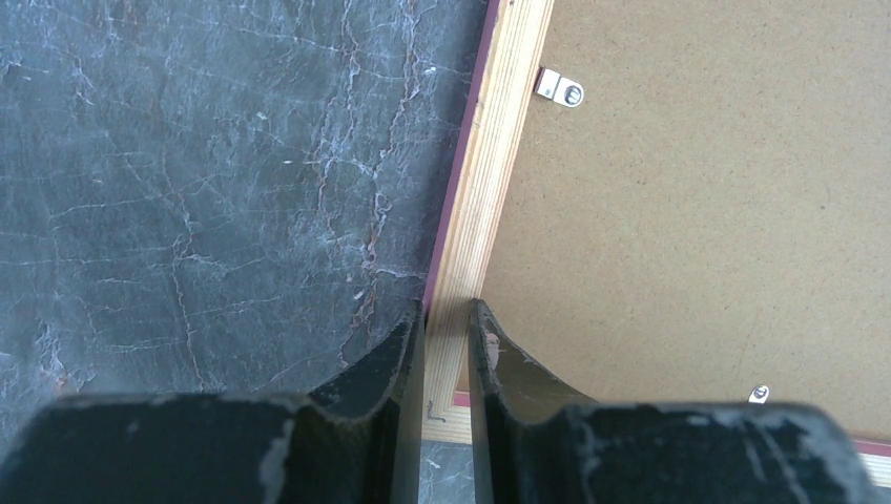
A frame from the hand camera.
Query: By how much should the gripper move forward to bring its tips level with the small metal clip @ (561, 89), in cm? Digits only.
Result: 4.9
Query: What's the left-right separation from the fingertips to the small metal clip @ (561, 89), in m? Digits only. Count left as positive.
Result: -0.036
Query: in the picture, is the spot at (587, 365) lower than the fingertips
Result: yes
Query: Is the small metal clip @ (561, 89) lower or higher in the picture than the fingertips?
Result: higher
